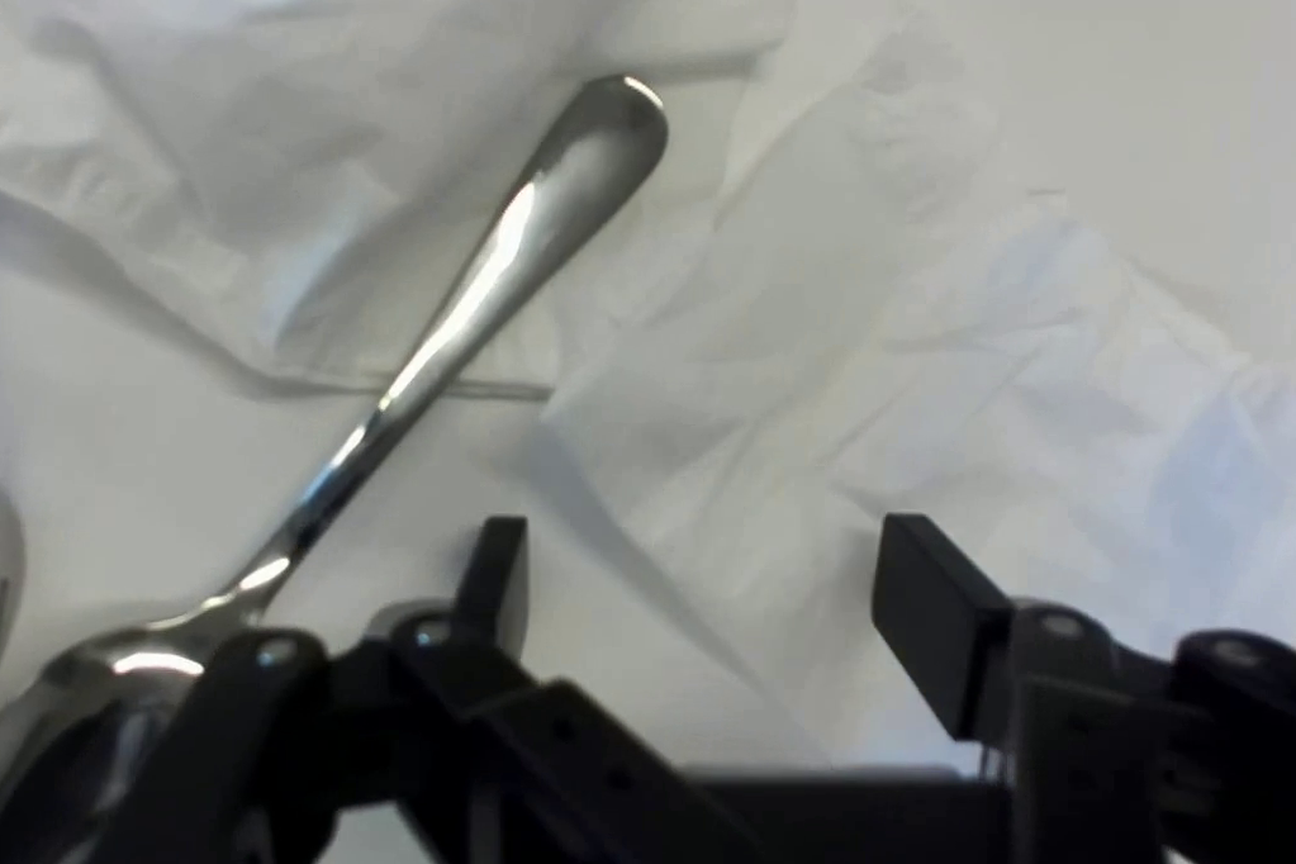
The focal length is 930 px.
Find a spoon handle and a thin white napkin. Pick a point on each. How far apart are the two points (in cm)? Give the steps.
Spoon handle: at (597, 156), depth ≈ 16.5 cm
Thin white napkin: at (911, 352), depth ≈ 18.3 cm
Offset in the image plane ≈ 7.1 cm
Depth offset = 18.3 − 16.5 = 1.8 cm
Straight-line distance = √(offset in the image plane² + depth offset²) = √(7.1² + 1.8²) = 7.3 cm
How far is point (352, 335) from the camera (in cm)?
15.5
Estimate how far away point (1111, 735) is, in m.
0.092
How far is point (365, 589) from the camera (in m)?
0.162
